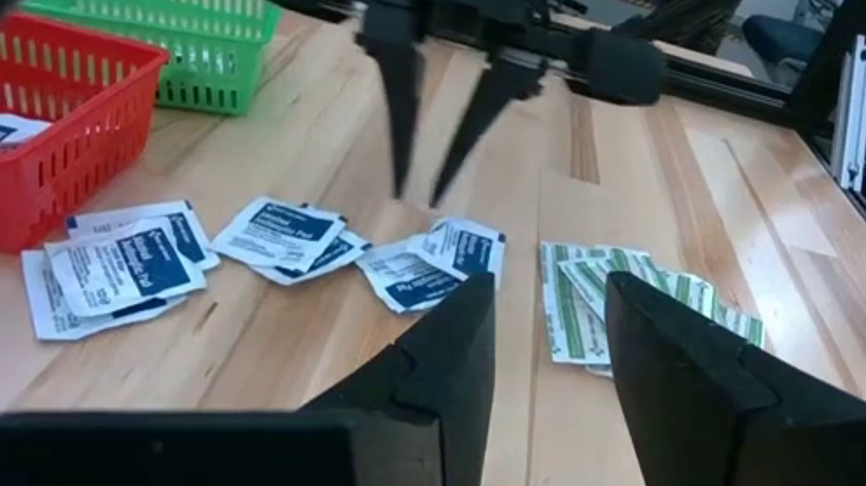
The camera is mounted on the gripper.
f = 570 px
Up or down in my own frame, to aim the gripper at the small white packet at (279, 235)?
down
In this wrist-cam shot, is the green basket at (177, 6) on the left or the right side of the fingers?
left
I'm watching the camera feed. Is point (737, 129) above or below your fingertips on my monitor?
above
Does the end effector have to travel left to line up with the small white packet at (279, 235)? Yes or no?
yes
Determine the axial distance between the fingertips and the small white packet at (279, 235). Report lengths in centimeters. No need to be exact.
~16 centimeters
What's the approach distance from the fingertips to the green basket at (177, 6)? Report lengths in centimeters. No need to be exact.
~31 centimeters
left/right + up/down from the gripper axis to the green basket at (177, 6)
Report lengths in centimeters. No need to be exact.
23 centimeters left, 5 centimeters up
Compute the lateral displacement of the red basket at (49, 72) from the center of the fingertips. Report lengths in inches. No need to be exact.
10 inches left
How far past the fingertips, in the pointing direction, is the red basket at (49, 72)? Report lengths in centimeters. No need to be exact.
~20 centimeters
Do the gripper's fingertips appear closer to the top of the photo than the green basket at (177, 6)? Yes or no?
no
